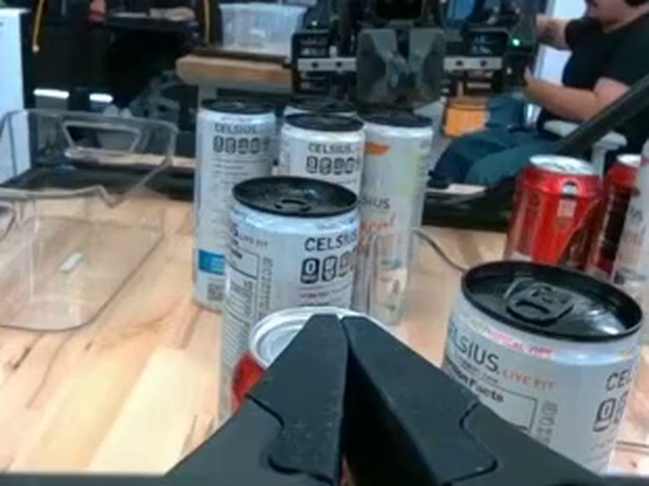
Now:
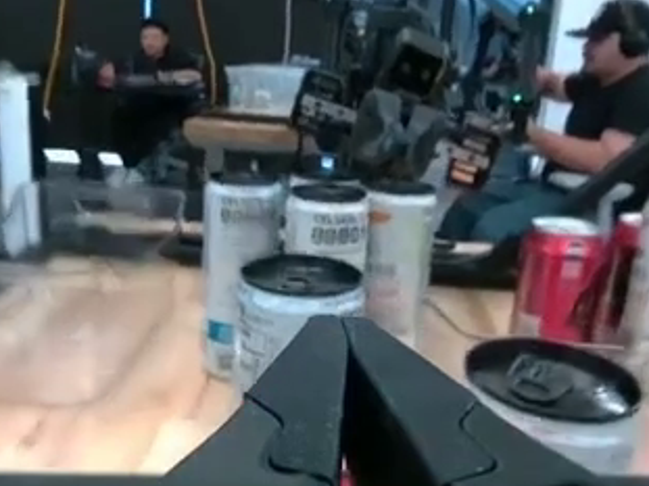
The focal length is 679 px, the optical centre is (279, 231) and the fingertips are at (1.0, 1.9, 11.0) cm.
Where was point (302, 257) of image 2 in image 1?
[296, 180]
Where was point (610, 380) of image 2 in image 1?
[608, 305]
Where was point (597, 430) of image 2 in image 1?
[596, 348]
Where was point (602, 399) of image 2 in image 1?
[599, 321]
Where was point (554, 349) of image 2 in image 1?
[552, 273]
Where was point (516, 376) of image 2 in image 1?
[513, 297]
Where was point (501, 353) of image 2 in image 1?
[498, 276]
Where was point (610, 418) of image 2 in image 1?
[608, 337]
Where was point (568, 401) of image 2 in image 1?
[566, 321]
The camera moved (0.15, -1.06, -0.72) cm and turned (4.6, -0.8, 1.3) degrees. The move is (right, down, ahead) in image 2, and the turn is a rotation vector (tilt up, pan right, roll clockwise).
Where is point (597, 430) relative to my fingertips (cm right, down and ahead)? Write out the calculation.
Same point in image 1: (596, 348)
Lens distortion: small
Without the rotation = (596, 348) rotated by (-4.6, 0.8, -1.3) degrees = (616, 398)
Disparity in y = 398 - 430 = -32 px
Pixels from centre = 398 - 231 = 167 px
Depth = (focal length · move down - pixels from centre · move ahead) / disparity = (679 · (-1.06) - 167 · (-0.72)) / (-32) = (-719.74 - (-120.24)) / (-32) = -599.5 / (-32) = 18.7 cm
Right of the camera = (x - centre x) · depth / focal length = (597 - 279) · 18.7 / 679 = 8.8 cm
Down from the camera = (y - centre y) · depth / focal length = (430 - 231) · 18.7 / 679 = 5.5 cm
From the fingertips = (right, down, depth) - fingertips = (8.8, 5.5, 18.7) - (1.0, 1.9, 11.0) = (7.8, 3.6, 7.7) cm
Between the fingers? no
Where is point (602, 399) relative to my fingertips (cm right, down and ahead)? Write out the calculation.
Same point in image 1: (599, 321)
Lens distortion: small
Without the rotation = (599, 321) rotated by (-4.6, 0.8, -1.3) degrees = (618, 370)
Disparity in y = 370 - 399 = -29 px
Pixels from centre = 370 - 231 = 139 px
Depth = (focal length · move down - pixels from centre · move ahead) / disparity = (679 · (-1.06) - 139 · (-0.72)) / (-29) = (-719.74 - (-100.08)) / (-29) = -619.66 / (-29) = 21.4 cm
Right of the camera ≈ 10.3 cm
Down from the camera ≈ 5.4 cm
From the fingertips = (right, down, depth) - fingertips = (10.3, 5.4, 21.4) - (1.0, 1.9, 11.0) = (9.3, 3.5, 10.4) cm
Between the fingers? no
